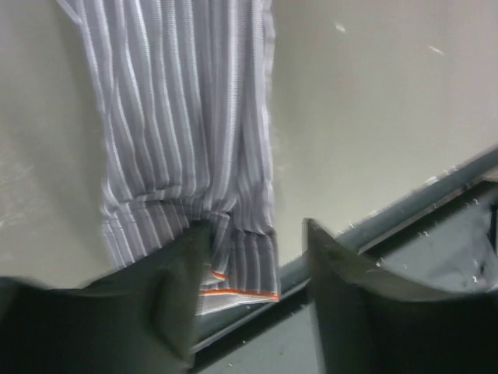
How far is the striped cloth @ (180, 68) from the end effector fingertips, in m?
0.078 metres.
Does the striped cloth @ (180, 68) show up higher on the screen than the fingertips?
Yes.
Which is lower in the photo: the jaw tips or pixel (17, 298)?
Pixel (17, 298).
